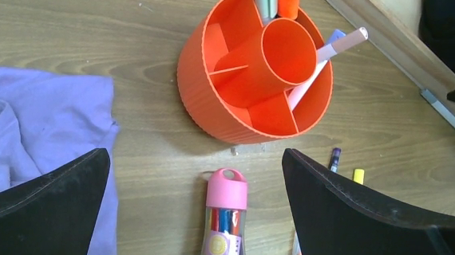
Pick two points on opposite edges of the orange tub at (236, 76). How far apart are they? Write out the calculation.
Physical size ≈ 15.6 cm
Opposite edges: (185, 45), (329, 100)
Apparent size = √((329 - 185)² + (100 - 45)²) = 154 px
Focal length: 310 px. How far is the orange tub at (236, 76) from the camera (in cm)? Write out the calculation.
Depth = focal length · physical size / apparent size = 310 · 15.6 / 154 = 31.4 cm
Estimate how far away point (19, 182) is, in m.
0.24
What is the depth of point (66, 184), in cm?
10.7
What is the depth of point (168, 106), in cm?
34.6
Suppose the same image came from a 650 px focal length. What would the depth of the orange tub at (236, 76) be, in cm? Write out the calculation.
Depth = focal length · physical size / apparent size = 650 · 15.6 / 154 = 65.8 cm
